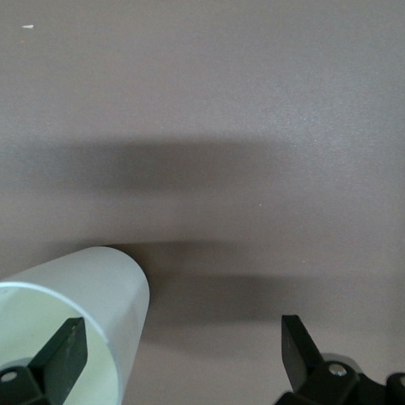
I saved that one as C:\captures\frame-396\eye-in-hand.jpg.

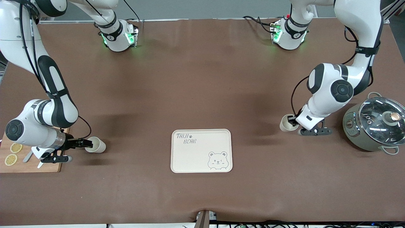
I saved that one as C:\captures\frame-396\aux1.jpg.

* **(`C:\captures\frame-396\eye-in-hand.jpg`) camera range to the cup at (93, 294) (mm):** 130
